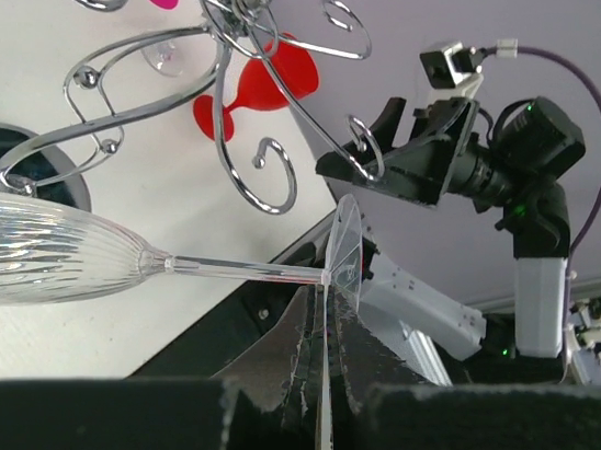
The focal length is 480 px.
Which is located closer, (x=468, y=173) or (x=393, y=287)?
(x=468, y=173)

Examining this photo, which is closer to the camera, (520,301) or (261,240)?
(520,301)

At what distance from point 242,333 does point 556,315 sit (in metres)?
0.389

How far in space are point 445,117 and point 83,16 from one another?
1.487 feet

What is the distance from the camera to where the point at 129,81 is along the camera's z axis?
616mm

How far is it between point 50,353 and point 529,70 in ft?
2.321

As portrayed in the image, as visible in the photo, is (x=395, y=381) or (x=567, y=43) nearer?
(x=395, y=381)

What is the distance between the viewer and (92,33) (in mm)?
593

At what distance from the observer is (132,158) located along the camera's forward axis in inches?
22.94

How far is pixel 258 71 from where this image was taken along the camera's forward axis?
0.615 m

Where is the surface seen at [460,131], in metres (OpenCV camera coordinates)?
(0.143, -0.083, 0.419)

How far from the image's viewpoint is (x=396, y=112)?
19.60 inches

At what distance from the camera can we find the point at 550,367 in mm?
564

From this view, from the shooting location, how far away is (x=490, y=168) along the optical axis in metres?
0.473

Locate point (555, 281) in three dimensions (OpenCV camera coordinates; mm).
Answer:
(287, 64, 513)

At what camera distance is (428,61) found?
1.527ft

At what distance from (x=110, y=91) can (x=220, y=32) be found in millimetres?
380
